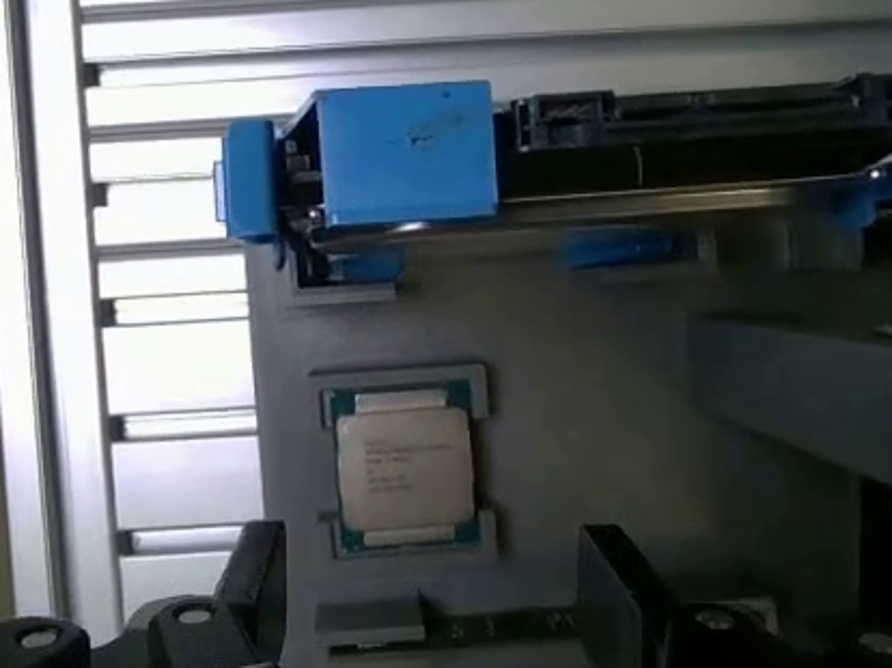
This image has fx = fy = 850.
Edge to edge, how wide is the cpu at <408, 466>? about 4.2 cm
